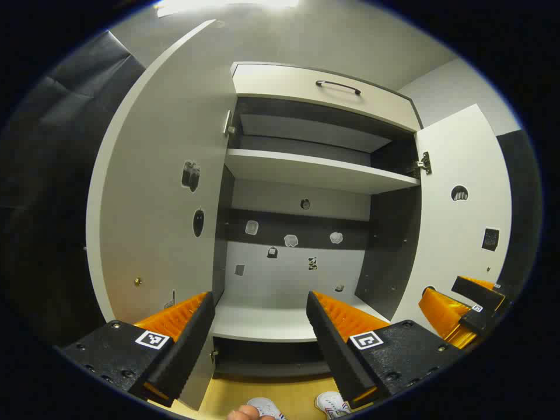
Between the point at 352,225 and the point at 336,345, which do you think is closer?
the point at 336,345

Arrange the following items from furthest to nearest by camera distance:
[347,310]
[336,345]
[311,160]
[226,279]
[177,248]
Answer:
[226,279] → [311,160] → [177,248] → [347,310] → [336,345]

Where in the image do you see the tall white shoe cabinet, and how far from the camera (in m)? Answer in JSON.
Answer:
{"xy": [320, 175], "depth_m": 0.454}

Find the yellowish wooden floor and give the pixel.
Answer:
(268, 394)

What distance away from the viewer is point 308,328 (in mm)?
399

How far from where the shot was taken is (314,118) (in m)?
0.45

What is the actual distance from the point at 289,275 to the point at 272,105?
0.57 m

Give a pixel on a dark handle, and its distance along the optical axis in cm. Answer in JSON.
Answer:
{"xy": [340, 86], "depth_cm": 40.4}

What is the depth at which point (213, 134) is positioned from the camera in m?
0.26

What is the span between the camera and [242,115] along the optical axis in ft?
1.52

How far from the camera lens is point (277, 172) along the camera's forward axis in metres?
0.46

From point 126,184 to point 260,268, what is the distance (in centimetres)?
53.5

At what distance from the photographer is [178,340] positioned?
62 millimetres

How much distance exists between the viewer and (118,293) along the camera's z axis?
73 millimetres

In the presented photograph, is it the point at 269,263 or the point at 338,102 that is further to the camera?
the point at 269,263

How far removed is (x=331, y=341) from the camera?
0.07 meters

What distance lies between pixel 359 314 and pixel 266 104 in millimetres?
500

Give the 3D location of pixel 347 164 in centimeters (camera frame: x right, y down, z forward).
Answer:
(14.9, -11.3, 38.0)

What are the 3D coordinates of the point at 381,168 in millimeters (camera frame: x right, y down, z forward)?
(360, -165, 575)

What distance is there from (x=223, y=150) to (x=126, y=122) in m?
0.28
